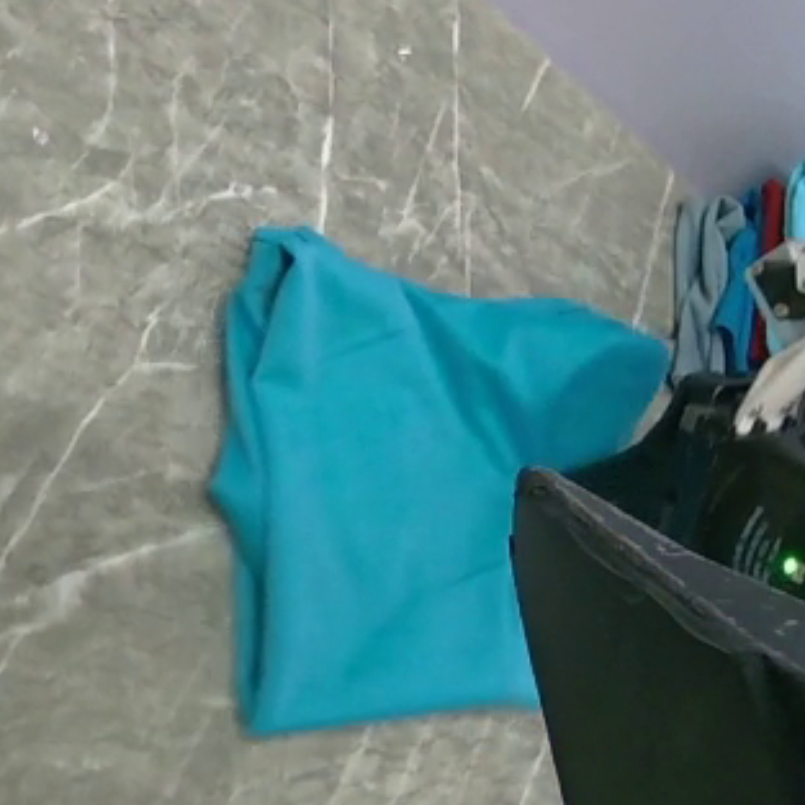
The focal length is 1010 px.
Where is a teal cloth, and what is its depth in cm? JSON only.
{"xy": [392, 399], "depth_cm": 47.4}
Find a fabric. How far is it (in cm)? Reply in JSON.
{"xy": [705, 225], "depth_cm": 71.9}
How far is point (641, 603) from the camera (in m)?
0.099
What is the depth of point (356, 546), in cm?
44.1
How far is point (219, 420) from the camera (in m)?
0.430
